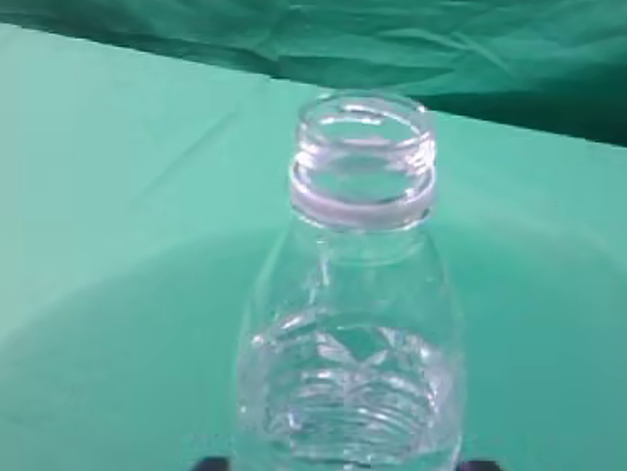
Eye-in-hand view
Give the depth of point (247, 126) relative to the camera. Answer in a sentence.
Answer:
From where the picture was taken, point (247, 126) is about 55.4cm away.
What distance is point (245, 158) from the camera at? Answer in a sentence.
Answer:
From the viewpoint of this photo, point (245, 158) is 51.8cm away.
which one closer to camera, point (510, 332) or point (577, 242)? Answer in a sentence.
Answer:
Of point (510, 332) and point (577, 242), the shallower in depth is point (510, 332).
What distance is point (510, 123) from the camera at? Answer in a sentence.
Answer:
Point (510, 123) is at a depth of 58.2cm.
Along the viewing direction, how far away is point (212, 294)? Answer in a sentence.
Answer:
Along the camera's viewing axis, point (212, 294) is 40.6cm out.
Checking: how far is point (139, 262) from my camera right now? Answer in a sentence.
Answer:
In this image, the depth of point (139, 262) is roughly 42.8cm.
